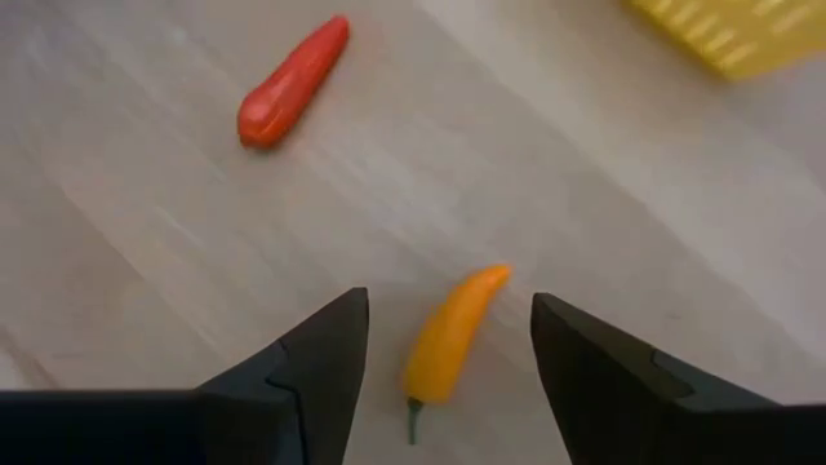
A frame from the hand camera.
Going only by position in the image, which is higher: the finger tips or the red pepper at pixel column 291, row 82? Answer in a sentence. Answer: The red pepper at pixel column 291, row 82 is higher in the image.
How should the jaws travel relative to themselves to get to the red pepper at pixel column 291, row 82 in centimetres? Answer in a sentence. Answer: Move the gripper 5.2 centimetres to the left, 5.5 centimetres up and 5.5 centimetres forward.
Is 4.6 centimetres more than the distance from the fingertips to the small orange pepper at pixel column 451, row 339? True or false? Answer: true
